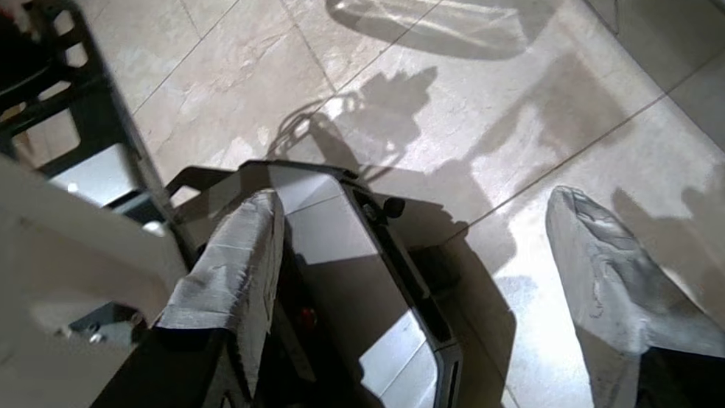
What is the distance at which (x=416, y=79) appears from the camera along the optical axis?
0.777 m

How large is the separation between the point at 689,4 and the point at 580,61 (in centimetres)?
27.1

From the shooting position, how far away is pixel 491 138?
2.302 feet

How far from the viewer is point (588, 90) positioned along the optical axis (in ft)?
2.104

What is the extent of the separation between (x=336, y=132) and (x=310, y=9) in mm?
254

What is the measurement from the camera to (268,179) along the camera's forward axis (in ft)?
1.909

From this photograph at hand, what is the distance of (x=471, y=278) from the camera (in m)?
0.690

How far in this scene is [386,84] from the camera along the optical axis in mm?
803

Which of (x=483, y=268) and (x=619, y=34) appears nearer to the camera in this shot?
(x=619, y=34)

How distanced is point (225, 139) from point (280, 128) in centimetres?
14.2

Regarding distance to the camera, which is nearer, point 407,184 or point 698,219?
point 698,219

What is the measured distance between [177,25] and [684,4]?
1.016m

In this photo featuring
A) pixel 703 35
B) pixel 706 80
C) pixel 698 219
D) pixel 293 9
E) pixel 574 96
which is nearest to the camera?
pixel 703 35

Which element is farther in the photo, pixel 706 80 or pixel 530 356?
pixel 530 356

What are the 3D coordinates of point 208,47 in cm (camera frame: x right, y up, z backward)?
(-33.1, 33.5, -103.7)

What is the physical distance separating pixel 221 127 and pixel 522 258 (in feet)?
2.140

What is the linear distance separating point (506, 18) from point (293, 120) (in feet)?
1.337

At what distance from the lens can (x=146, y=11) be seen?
3.815ft

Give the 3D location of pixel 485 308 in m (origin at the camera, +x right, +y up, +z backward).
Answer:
(0.177, -0.151, -0.673)

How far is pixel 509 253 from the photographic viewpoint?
667 millimetres

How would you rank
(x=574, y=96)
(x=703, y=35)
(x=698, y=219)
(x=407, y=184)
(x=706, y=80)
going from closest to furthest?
1. (x=703, y=35)
2. (x=706, y=80)
3. (x=698, y=219)
4. (x=574, y=96)
5. (x=407, y=184)

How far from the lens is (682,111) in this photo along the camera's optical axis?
0.581 metres

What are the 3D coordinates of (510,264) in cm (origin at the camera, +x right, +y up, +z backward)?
(20.9, -8.6, -66.5)
